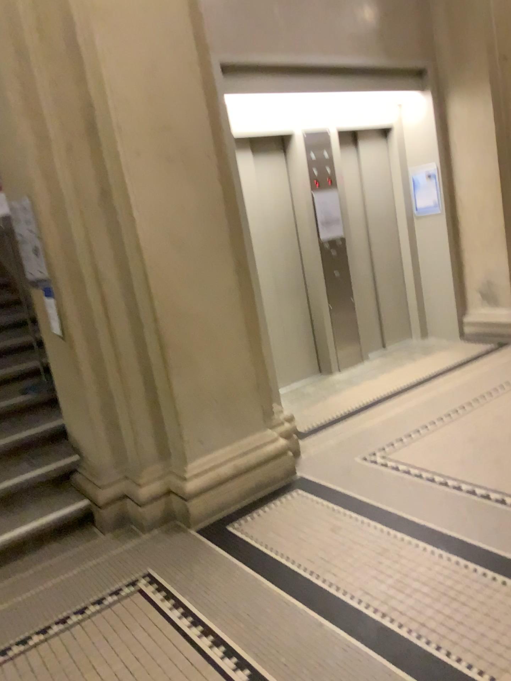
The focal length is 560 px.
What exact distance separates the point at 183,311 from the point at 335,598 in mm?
1543

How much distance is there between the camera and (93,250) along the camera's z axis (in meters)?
2.88

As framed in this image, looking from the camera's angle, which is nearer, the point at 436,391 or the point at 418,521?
the point at 418,521

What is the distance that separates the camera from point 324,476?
10.5 feet

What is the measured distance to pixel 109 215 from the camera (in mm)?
2840

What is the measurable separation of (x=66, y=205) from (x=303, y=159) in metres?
2.65

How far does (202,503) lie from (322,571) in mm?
868

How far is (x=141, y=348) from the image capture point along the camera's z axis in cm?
297

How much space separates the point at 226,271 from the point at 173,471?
1.12 metres

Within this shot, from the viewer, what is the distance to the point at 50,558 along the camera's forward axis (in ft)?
9.37

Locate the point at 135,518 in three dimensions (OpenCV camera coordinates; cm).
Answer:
(-63, 99, 300)

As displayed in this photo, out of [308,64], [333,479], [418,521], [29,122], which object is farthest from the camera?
[308,64]

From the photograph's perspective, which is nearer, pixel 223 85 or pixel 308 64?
pixel 223 85

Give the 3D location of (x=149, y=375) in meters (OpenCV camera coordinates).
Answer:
(-0.56, 0.22, 2.98)

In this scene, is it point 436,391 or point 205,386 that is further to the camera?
point 436,391

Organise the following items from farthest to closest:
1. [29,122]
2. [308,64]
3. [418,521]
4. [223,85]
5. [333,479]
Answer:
1. [308,64]
2. [223,85]
3. [333,479]
4. [29,122]
5. [418,521]

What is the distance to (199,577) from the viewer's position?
8.06ft

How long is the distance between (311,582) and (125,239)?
1.82m

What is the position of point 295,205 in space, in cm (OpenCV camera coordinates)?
(37, -114, 499)

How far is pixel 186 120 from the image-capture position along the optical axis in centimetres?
291

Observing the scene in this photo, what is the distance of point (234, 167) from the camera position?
11.2 feet

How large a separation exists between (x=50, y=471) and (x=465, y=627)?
239 cm

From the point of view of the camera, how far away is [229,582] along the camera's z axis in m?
2.38
